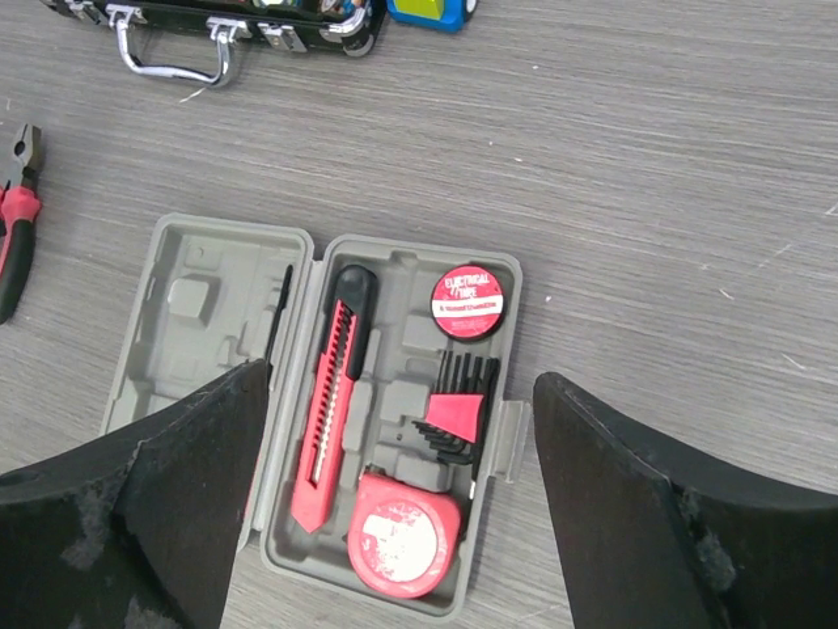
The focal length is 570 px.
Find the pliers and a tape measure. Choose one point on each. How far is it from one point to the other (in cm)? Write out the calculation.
Pliers: at (7, 197), depth ~ 43.5 cm
Tape measure: at (403, 530), depth ~ 30.4 cm
Offset in the image plane ~ 37.3 cm
Depth offset = 43.5 - 30.4 = 13.1 cm
Total distance = sqrt(offset in the image plane**2 + depth offset**2) = sqrt(37.3**2 + 13.1**2) = 39.5 cm
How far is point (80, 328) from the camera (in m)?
0.418
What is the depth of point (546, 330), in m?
0.331
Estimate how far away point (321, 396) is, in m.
0.340
